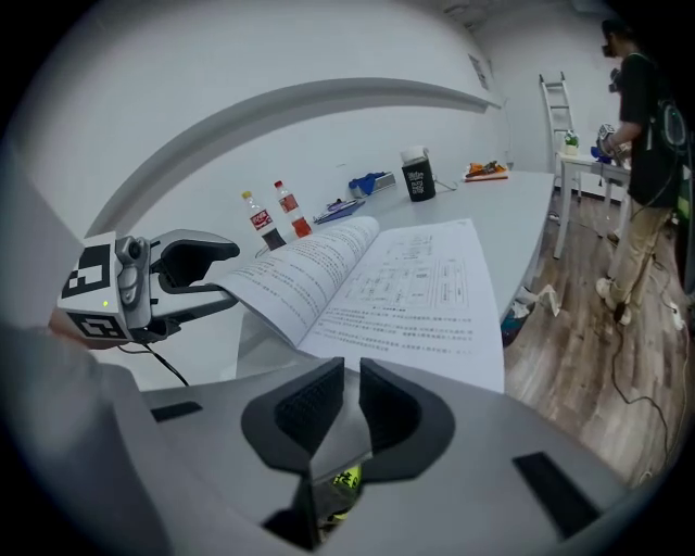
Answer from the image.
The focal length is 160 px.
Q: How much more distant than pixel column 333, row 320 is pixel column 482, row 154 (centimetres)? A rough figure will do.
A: Approx. 134 cm.
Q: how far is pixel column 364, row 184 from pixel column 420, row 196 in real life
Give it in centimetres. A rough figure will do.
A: Approx. 59 cm.
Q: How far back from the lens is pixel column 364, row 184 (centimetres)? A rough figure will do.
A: Approx. 92 cm.
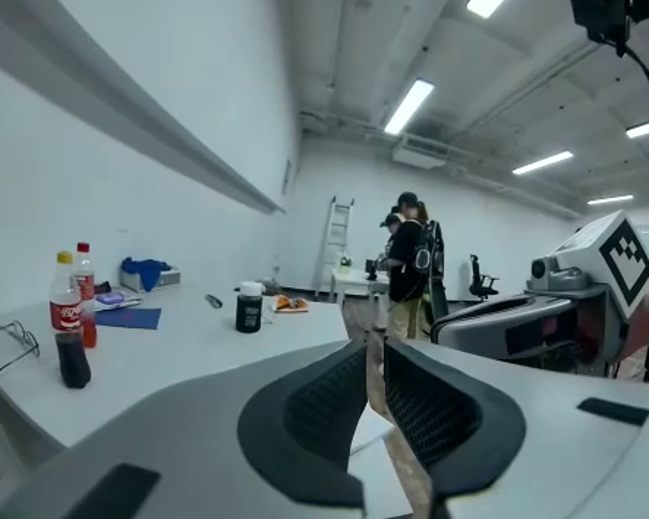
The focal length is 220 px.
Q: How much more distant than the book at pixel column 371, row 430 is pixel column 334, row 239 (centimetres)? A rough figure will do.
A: Approx. 372 cm.
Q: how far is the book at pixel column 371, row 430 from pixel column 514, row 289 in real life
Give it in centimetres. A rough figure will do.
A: Approx. 544 cm.
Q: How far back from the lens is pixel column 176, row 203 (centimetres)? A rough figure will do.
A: Approx. 126 cm.
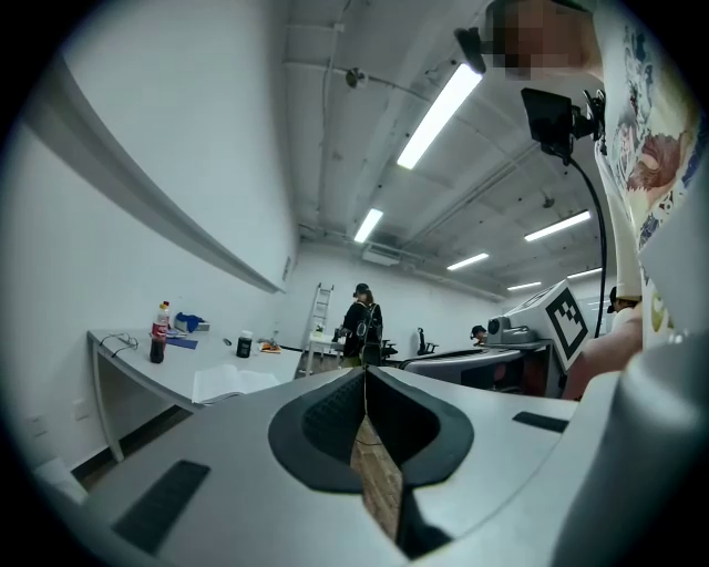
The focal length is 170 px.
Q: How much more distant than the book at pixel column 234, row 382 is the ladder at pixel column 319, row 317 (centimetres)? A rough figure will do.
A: Approx. 373 cm.
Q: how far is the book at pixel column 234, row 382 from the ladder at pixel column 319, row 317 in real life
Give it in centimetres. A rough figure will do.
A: Approx. 381 cm.
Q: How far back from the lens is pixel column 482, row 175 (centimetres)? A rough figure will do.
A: Approx. 209 cm.
